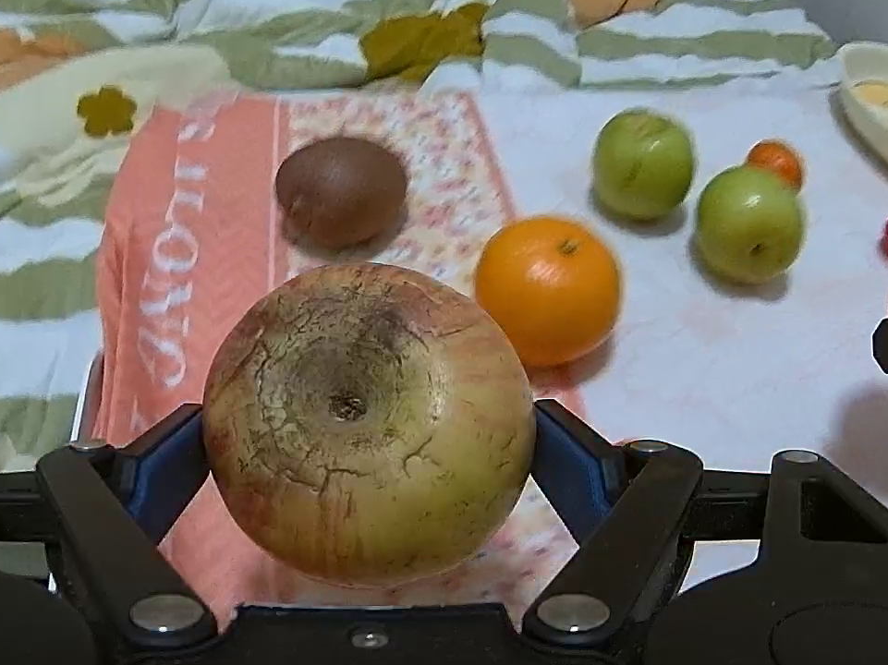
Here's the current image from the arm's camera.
The breadth of the large yellowish apple is about 6.5 centimetres.
From the lens, the large yellowish apple is about 12.0 centimetres away.
